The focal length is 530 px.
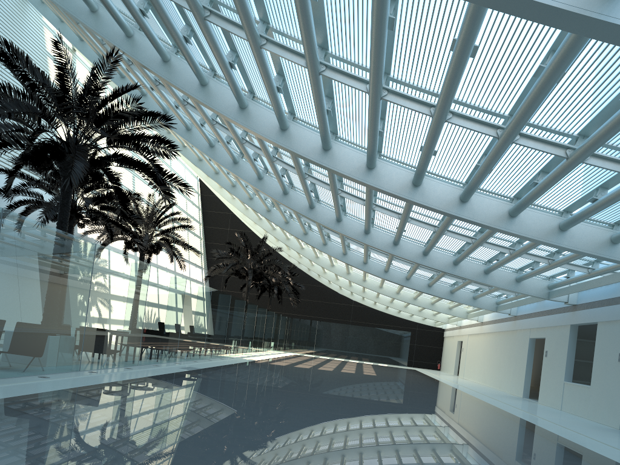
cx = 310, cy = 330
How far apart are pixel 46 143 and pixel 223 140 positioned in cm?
540

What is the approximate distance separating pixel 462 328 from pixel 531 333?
45.6ft

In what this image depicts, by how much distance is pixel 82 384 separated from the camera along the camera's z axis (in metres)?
9.29

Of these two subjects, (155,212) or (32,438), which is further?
(155,212)

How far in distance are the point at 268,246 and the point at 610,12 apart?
38.6 m

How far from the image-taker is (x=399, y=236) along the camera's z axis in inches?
590

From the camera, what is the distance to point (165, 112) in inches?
673

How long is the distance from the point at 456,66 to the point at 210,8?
12.9 ft

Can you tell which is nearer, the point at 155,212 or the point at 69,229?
the point at 69,229

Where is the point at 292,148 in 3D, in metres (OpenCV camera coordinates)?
(-0.36, -3.62, 10.50)

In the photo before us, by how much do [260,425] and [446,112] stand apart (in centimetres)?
492

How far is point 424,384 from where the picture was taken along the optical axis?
2170 cm

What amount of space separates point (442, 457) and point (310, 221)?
14363 mm

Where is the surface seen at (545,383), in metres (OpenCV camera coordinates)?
(7.85, 1.76, 17.61)

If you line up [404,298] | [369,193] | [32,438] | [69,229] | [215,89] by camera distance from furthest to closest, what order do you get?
[404,298], [69,229], [369,193], [215,89], [32,438]

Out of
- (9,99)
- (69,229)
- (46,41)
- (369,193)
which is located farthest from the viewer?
(46,41)

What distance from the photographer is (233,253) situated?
28.7 metres

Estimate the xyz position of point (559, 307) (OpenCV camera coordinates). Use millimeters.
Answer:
(8063, -759, 17083)

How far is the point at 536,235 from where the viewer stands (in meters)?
10.0

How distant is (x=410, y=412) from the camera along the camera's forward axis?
36.7 ft

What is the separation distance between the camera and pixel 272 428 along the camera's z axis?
7202 mm

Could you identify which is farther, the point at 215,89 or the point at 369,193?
the point at 369,193

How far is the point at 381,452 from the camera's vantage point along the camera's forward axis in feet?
21.3
